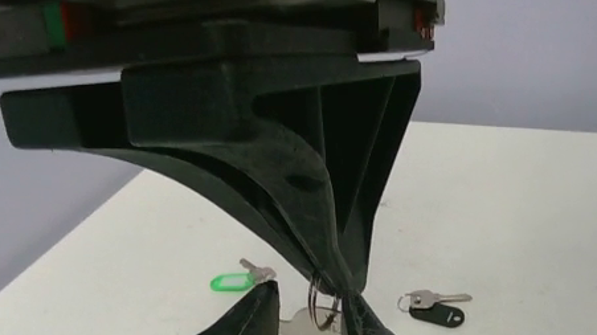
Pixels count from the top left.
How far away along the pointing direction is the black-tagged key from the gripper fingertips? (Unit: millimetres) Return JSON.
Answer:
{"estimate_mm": 152}
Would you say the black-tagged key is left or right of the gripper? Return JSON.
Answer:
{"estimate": "right"}
